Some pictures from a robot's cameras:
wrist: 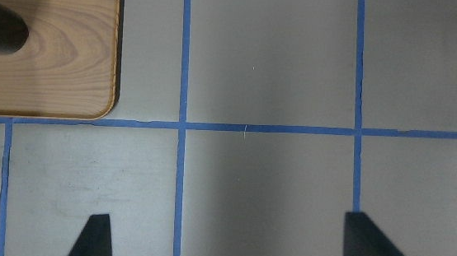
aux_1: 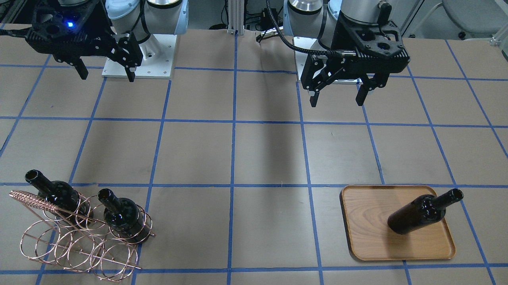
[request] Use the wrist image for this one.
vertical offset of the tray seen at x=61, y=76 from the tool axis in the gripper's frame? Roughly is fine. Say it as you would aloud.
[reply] up three centimetres
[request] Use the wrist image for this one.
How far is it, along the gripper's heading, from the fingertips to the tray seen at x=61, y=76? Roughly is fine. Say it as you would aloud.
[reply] thirty-eight centimetres
